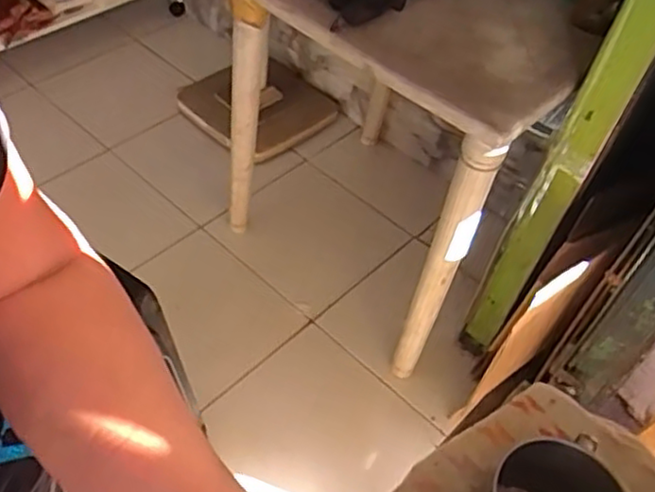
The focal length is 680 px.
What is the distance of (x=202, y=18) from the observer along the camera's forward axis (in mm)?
2139

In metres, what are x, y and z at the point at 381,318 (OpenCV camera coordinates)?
(0.123, 0.169, 1.588)

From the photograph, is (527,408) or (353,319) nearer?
(527,408)

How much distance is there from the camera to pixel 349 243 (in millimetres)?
1769

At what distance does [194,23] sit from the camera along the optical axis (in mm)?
2157

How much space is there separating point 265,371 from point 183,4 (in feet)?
4.09

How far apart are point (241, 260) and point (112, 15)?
41.20 inches

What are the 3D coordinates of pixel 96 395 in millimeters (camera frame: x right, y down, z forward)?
(-112, 72, 321)

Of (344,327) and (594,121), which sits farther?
(344,327)

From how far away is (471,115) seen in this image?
1009 mm

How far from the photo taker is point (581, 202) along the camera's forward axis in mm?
1180

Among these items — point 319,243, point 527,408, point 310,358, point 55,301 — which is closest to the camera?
point 55,301

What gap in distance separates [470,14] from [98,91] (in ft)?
3.96

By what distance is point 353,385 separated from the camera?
4.957 ft

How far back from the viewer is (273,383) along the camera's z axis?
1.58 m

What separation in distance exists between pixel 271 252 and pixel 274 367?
0.29 metres

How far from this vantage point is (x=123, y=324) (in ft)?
1.16

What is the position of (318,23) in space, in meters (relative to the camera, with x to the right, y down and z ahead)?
(-0.017, -0.358, 1.103)

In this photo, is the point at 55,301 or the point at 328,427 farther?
the point at 328,427

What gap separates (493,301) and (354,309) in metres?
0.34

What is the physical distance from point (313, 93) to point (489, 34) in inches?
32.98

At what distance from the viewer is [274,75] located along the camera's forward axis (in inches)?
80.98

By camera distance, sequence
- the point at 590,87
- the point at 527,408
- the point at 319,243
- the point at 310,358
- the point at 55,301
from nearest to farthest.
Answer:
the point at 55,301
the point at 527,408
the point at 590,87
the point at 310,358
the point at 319,243
